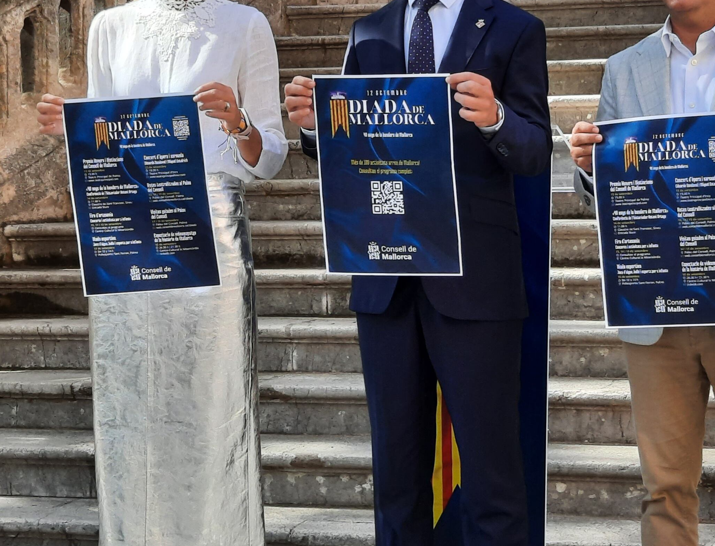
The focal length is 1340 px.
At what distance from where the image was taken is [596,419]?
16.2 feet

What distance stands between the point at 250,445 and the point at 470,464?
65 cm

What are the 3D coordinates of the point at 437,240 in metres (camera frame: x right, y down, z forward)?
(0.20, -0.08, 3.31)

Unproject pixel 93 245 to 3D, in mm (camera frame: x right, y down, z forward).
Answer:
(-695, -72, 3549)

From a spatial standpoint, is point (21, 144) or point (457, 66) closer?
point (457, 66)

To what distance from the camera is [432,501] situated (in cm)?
377

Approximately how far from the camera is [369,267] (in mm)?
3377

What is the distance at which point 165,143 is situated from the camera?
3.48 m

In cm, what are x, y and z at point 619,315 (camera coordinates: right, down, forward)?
(64, 11, 326)

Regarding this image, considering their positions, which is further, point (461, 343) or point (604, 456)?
point (604, 456)

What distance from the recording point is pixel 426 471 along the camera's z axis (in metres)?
3.65

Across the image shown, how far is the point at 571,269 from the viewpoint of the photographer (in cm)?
569

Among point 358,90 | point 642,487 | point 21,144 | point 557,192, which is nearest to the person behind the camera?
point 358,90

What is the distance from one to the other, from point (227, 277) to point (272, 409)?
1.76m

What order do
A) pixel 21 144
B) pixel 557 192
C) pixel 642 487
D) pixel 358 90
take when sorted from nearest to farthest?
pixel 358 90
pixel 642 487
pixel 557 192
pixel 21 144

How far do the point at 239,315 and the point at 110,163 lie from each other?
21.5 inches

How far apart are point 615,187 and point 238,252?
106cm

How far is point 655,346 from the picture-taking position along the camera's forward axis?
3.39 m

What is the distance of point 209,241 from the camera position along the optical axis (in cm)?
354

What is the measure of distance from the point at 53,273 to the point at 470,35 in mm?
3371

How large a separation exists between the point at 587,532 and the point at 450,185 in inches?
66.3

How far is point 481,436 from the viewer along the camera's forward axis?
3.49m

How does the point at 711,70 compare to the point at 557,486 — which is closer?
the point at 711,70
